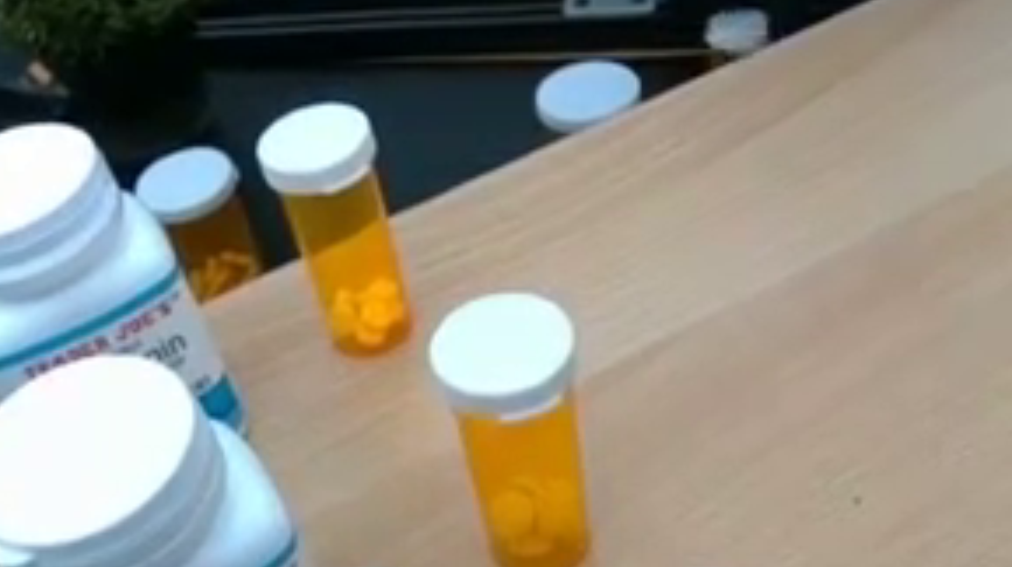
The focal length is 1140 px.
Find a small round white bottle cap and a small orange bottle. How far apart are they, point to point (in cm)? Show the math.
Small round white bottle cap: at (506, 334), depth: about 20.7 cm
Small orange bottle: at (320, 145), depth: about 25.9 cm
Offset across the image: about 6.2 cm
Depth offset = 25.9 - 20.7 = 5.2 cm
Total distance = sqrt(offset across the image^2 + depth offset^2) = sqrt(6.2^2 + 5.2^2) = 8.1 cm
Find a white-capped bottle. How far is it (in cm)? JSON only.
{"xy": [124, 509], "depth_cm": 16.7}
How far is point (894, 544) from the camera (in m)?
0.233
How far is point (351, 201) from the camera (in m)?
0.264
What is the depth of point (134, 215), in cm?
24.8
